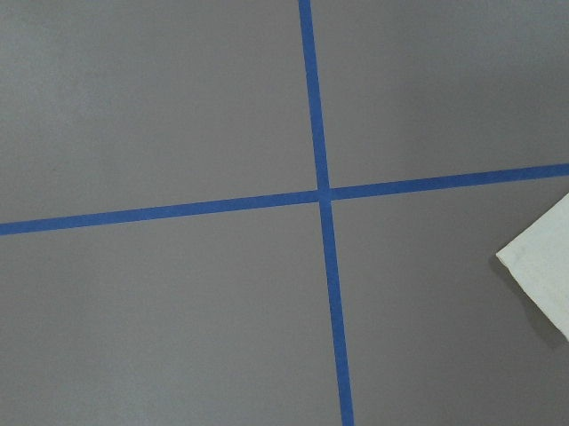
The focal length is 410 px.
<question>Tell me how far into the scene the spot at pixel <163, 283> sits, measured from the camera.</question>
<answer>approximately 36.4 cm</answer>
<question>Can you tell if the spot at pixel <76, 232> is more than 80 cm away from the camera?</question>
<answer>no</answer>
<question>depth from camera for the spot at pixel <316, 16></question>
<answer>approximately 36.8 cm</answer>
<question>What distance separates the spot at pixel <328, 283> from the spot at pixel <278, 311>?</question>
<answer>approximately 4.9 cm</answer>
<question>Report the depth value at the spot at pixel <428, 314>.</question>
<answer>approximately 35.4 cm</answer>
<question>Determine whether the spot at pixel <328, 283> is positioned at a distance of less than 20 cm from the camera.</question>
<answer>no</answer>
